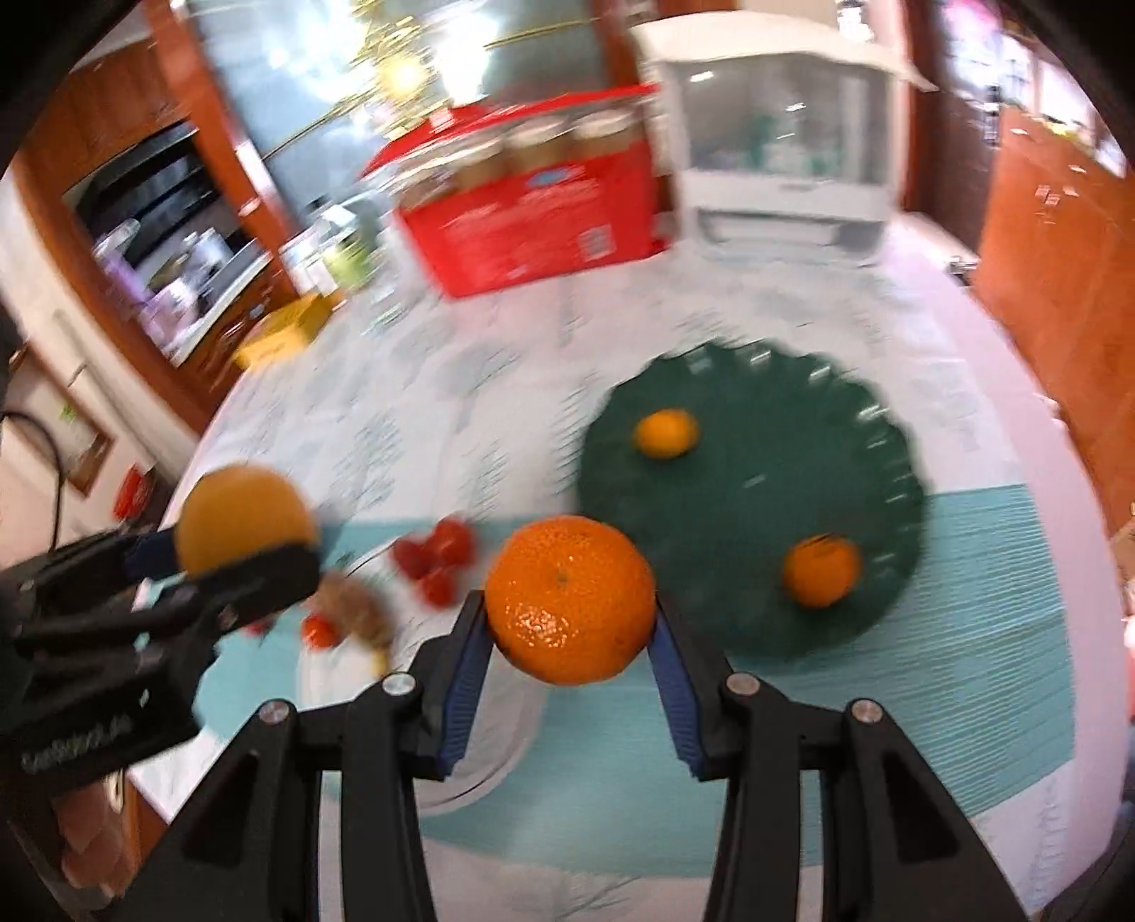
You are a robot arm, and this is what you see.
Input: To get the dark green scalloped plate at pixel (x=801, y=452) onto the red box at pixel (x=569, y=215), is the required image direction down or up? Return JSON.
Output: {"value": "up"}
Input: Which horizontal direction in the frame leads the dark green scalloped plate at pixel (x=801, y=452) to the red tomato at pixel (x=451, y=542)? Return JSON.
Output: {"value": "left"}
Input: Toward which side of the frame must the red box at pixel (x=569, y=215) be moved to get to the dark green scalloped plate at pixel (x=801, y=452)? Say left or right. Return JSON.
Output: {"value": "right"}
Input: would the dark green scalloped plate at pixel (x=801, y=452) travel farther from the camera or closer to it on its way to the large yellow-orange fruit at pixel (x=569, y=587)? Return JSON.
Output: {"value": "closer"}
